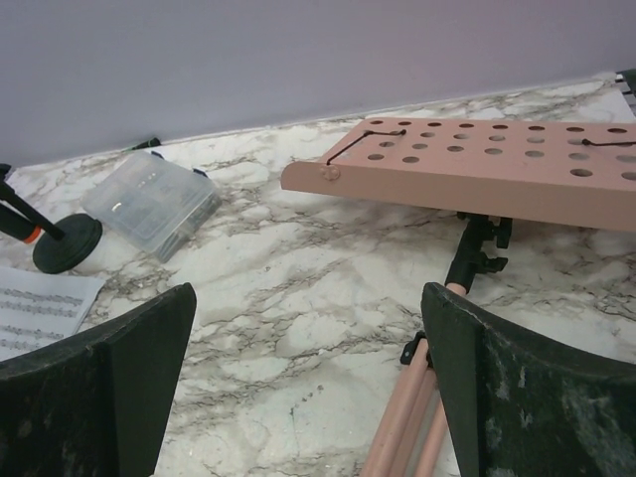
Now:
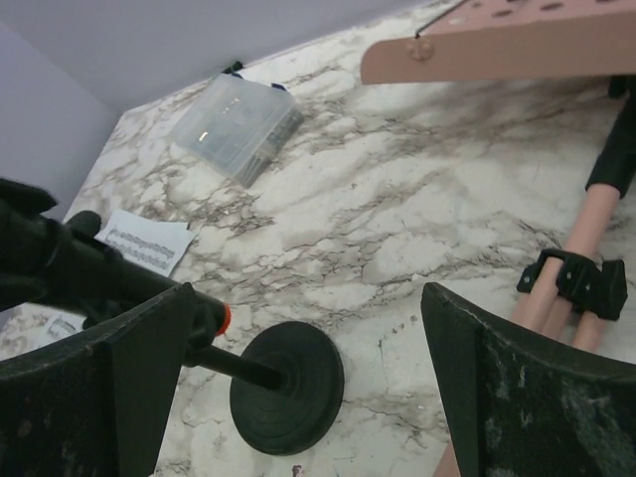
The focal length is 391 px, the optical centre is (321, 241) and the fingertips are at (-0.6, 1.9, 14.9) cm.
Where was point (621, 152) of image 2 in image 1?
[465, 261]
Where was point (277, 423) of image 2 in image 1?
out of view
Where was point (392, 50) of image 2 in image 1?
[307, 169]
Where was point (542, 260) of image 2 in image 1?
[417, 339]
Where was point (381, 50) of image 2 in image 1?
[299, 168]
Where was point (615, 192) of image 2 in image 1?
[463, 289]
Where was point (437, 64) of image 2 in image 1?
[342, 184]
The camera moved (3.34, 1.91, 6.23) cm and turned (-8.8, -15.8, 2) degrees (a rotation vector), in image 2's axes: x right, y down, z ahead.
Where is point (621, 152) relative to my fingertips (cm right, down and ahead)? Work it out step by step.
In image 1: (465, 261)
Lens distortion: small
With the camera's turn undone = (465, 261) rotated by (8.8, 15.8, -2) degrees = (606, 191)
Disparity in y = 191 − 152 = 39 px
Pixels from centre = 191 − 241 = -50 px
Depth = (focal length × move down − pixels from centre × move ahead) / disparity = (391 × 1.91 − (-50) × 6.23) / 39 = (746.81 − (-311.5)) / 39 = 1058.31 / 39 = 27.1 cm
Right of the camera ≈ 21.2 cm
Down from the camera ≈ -6.3 cm
From the fingertips = (right, down, depth) − fingertips = (21.2, -6.3, 27.1) − (-0.6, 1.9, 14.9) = (21.8, -8.2, 12.2) cm
If I closed now, would that point be between the fingertips? no
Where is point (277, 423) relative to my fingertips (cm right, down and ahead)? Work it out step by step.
In image 1: out of view, so can't triangulate
Estimated depth ≈ 32.5 cm
Right of the camera ≈ -3.6 cm
Down from the camera ≈ 15.3 cm
From the fingertips = (right, down, depth) − fingertips = (-3.6, 15.3, 32.5) − (-0.6, 1.9, 14.9) = (-3.0, 13.4, 17.6) cm
If I closed now, would that point be between the fingertips? no
